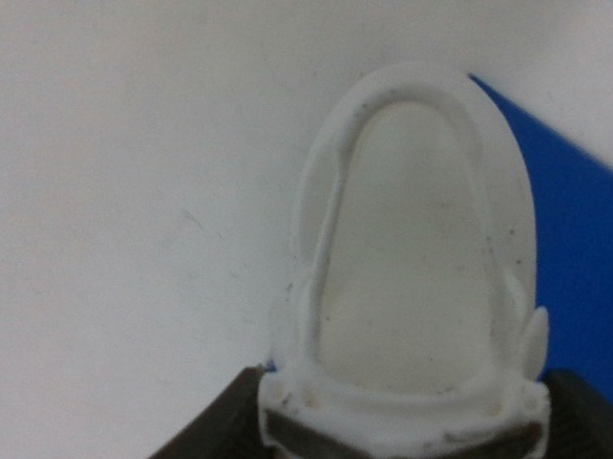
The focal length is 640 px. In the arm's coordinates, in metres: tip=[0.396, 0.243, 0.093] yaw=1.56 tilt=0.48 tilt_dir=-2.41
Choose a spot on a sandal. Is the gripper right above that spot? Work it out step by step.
Sandal: at (400, 307)
Going straight down, the gripper lands at: (401, 425)
Offset right in the picture ≈ -0.010 m
Offset up in the picture ≈ 0.019 m
Picture right, in the arm's axes = (cos(yaw), sin(yaw)) = (cos(1.56), sin(1.56)) = (0.011, 1.000)
Picture up, in the arm's axes = (-sin(yaw), cos(yaw)) = (-1.000, 0.011)
Move = offset right × picture right + offset up × picture up = -0.010 × (0.011, 1.000) + 0.019 × (-1.000, 0.011) = (-0.019, -0.010) m
Target = tip + move = (0.396, 0.243) + (-0.019, -0.010) = (0.377, 0.233) m
Length of the move = √((-0.019)² + (-0.010)²) = 0.021 m
Lined up (within 0.02 m)? 0.021 ≥ 0.02, so no
